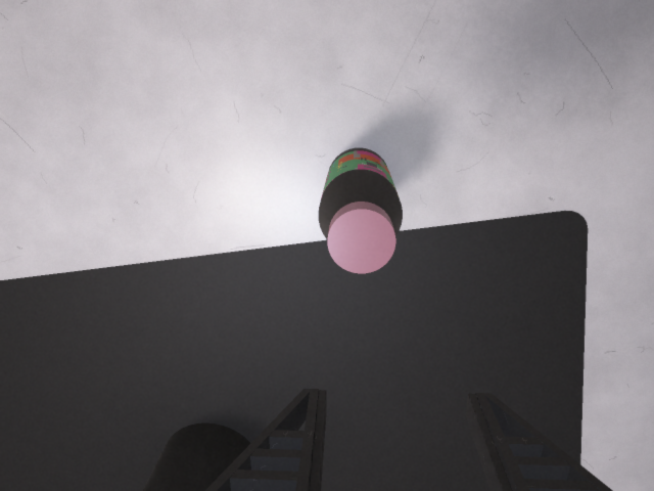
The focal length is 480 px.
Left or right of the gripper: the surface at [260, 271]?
left

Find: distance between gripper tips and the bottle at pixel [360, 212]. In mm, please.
116mm

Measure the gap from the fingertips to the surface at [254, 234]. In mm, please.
269mm

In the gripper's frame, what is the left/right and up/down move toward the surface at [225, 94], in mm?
95mm left, 48mm up

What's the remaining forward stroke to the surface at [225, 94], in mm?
253mm

